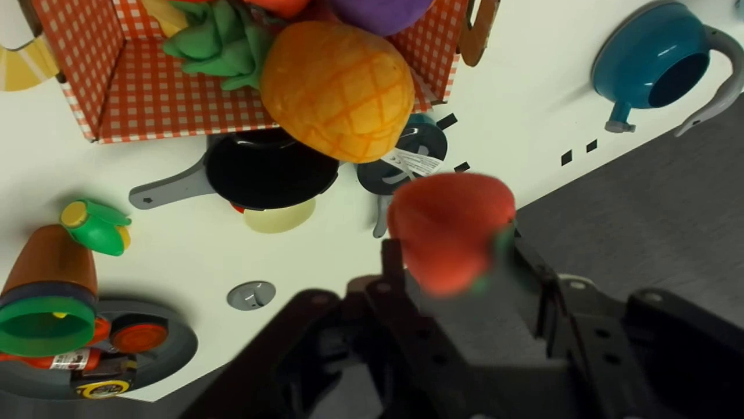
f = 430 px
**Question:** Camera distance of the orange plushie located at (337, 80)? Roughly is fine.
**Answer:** Approx. 0.24 meters

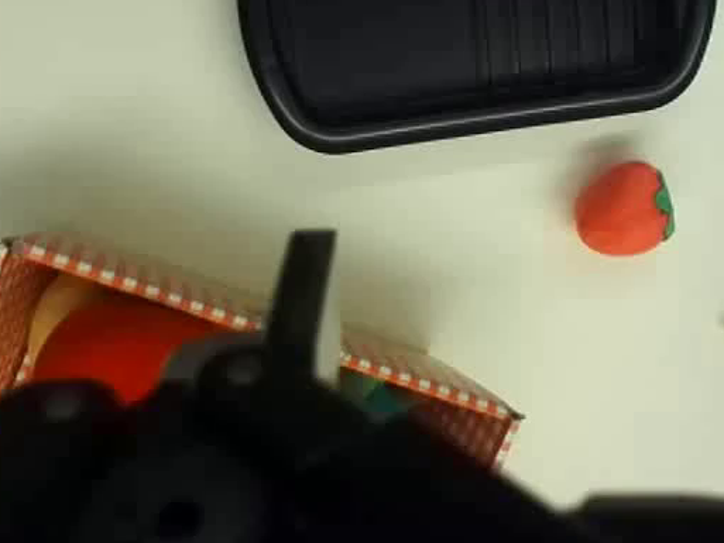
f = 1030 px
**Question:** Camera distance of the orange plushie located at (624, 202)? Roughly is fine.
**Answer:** Approx. 0.56 meters

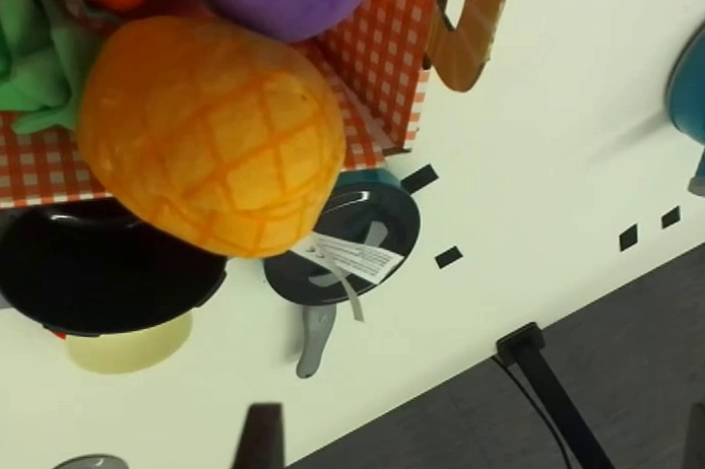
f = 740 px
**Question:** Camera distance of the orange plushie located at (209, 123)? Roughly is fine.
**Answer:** Approx. 0.25 meters

